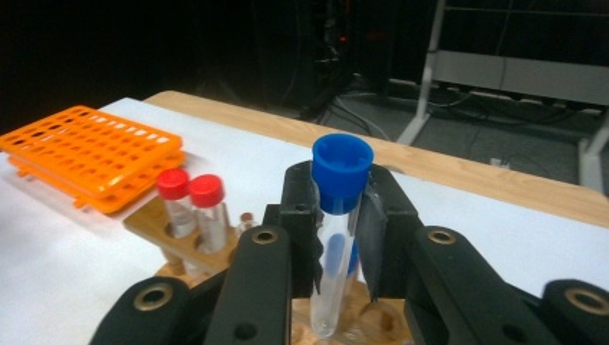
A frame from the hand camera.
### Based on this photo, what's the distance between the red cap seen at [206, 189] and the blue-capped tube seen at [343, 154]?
about 5.1 in

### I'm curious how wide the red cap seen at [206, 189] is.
about 0.7 in

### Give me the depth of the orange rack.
about 15.1 in

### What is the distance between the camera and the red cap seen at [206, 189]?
about 7.3 in

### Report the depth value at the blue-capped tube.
about 3.0 in

